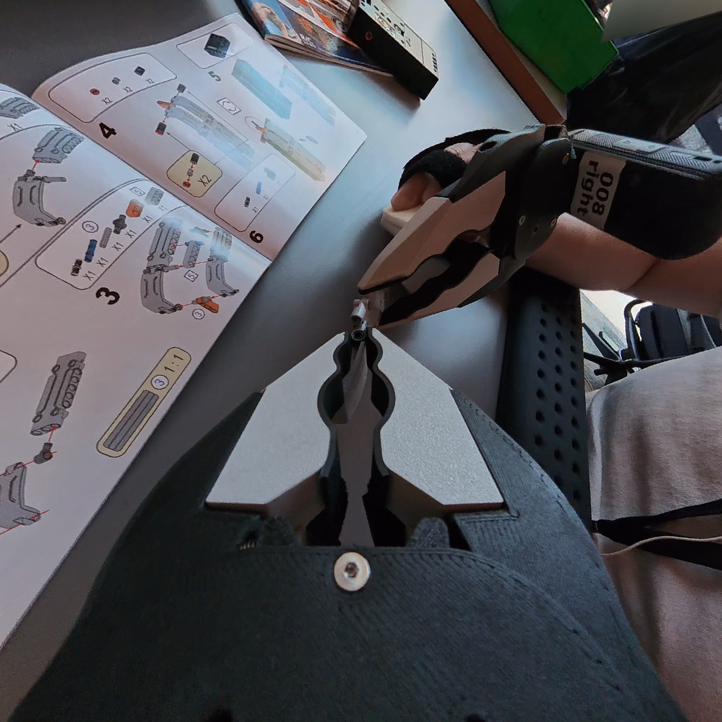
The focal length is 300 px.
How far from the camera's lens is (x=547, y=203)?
0.197 meters

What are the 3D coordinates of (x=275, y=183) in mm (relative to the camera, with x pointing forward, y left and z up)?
(193, 55, 113)

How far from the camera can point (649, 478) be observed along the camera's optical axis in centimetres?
24.1

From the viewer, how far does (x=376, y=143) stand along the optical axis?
11.01 inches

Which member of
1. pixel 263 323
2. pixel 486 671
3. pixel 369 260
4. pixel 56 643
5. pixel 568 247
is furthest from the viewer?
pixel 568 247

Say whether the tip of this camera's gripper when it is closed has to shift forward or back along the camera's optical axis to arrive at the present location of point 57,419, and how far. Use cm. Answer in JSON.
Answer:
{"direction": "back", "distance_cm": 4.4}

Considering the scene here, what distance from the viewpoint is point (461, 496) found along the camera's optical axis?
0.065 meters

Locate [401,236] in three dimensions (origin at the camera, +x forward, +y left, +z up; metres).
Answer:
(0.162, -0.022, 0.066)

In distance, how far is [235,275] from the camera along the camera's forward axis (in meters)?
0.149

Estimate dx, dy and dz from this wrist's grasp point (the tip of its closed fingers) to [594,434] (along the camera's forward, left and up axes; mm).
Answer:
(144, -229, -86)

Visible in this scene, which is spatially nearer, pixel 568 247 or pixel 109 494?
pixel 109 494

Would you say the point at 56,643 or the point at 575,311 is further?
the point at 575,311

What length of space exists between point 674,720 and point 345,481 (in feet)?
0.435

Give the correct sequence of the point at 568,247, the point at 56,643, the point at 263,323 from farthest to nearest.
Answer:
1. the point at 568,247
2. the point at 263,323
3. the point at 56,643

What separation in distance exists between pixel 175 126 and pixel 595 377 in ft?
7.335

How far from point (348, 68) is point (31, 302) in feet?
1.108

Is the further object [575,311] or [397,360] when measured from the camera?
[575,311]

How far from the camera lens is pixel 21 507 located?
100 mm

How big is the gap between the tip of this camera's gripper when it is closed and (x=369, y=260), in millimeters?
95

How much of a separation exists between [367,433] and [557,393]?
0.192 meters

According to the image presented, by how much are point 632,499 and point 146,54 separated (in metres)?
0.451

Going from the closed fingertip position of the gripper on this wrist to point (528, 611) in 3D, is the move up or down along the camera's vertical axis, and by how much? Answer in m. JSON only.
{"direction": "down", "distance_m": 0.052}

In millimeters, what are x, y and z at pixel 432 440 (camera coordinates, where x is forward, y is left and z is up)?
(79, -19, -21)

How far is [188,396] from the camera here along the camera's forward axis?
0.446 ft

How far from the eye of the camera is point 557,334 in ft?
1.012

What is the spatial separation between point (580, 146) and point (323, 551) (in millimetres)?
255

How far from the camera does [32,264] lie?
0.367 feet
